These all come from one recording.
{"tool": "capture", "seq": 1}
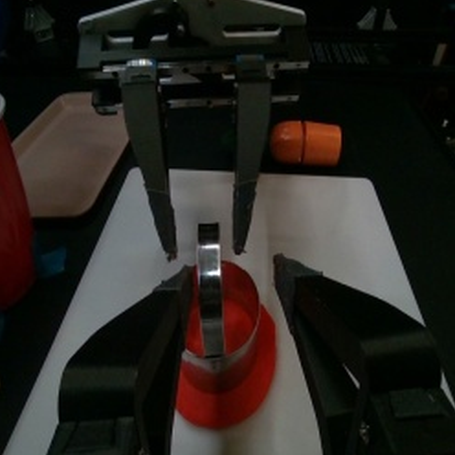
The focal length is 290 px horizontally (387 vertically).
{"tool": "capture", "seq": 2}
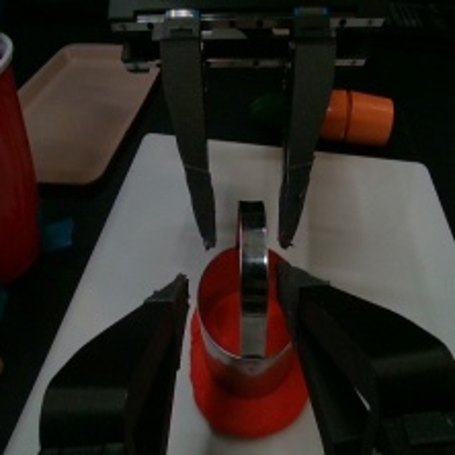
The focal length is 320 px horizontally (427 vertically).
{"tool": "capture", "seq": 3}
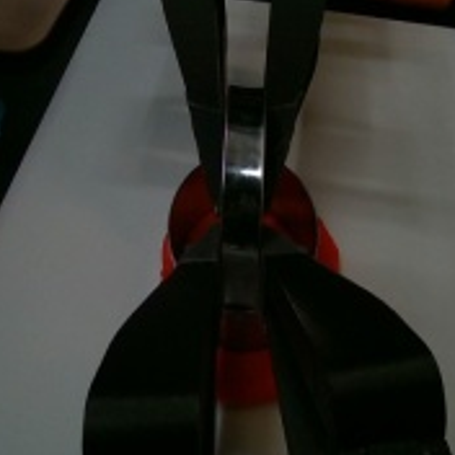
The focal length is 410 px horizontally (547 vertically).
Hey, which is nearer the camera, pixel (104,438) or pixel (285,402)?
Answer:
pixel (104,438)
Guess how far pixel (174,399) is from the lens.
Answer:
7.3 cm
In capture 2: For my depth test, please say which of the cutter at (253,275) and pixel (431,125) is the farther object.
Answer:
pixel (431,125)
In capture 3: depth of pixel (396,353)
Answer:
7.8 cm
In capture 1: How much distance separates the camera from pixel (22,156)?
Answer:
33.1 cm
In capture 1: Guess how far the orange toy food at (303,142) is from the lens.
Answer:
29.0 cm
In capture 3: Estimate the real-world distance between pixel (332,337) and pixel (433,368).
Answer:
2.0 cm
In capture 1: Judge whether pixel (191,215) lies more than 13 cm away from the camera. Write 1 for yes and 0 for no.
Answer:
1
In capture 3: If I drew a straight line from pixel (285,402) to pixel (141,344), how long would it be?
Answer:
4.7 cm
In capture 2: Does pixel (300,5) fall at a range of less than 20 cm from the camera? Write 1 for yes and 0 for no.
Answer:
1
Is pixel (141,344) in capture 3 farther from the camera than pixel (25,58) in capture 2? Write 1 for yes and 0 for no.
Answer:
0
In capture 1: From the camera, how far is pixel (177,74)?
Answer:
16.1 cm
